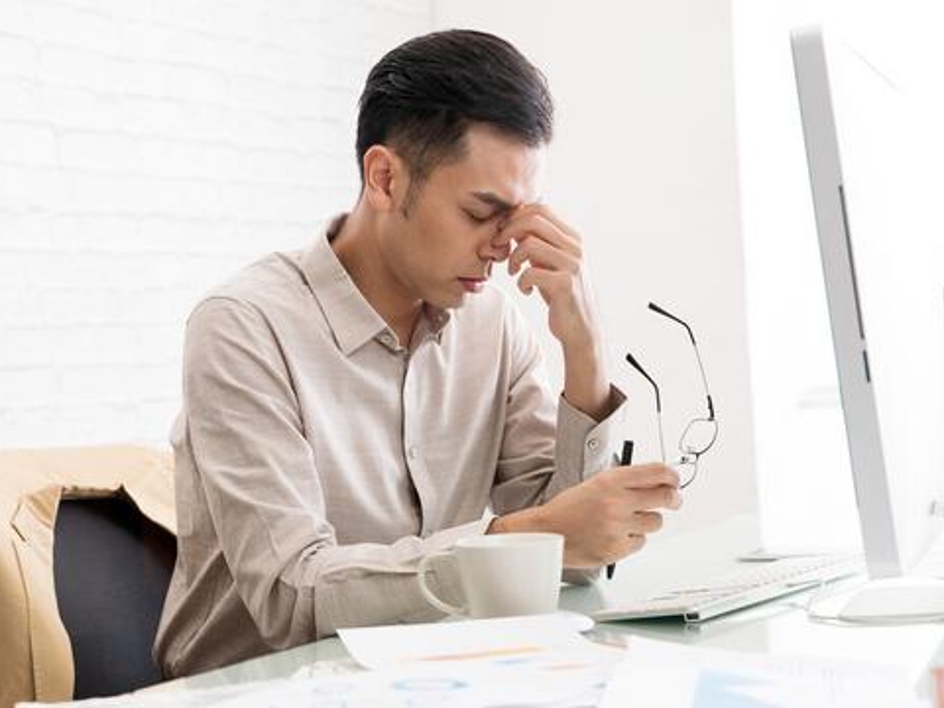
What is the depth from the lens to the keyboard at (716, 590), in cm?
128.4
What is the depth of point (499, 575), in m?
1.139
